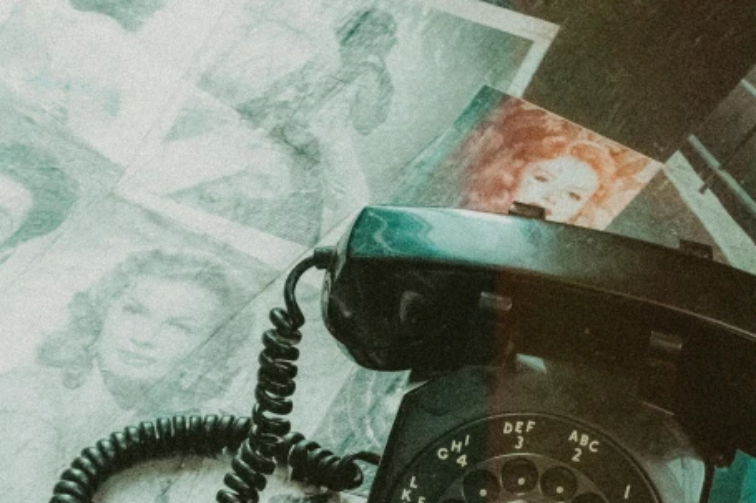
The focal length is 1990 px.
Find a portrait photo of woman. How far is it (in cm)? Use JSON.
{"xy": [527, 165], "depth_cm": 103.5}
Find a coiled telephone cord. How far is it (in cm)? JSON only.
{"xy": [201, 439], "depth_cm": 94.7}
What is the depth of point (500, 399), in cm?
87.8
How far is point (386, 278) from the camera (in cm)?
88.6
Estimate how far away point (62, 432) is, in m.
0.954
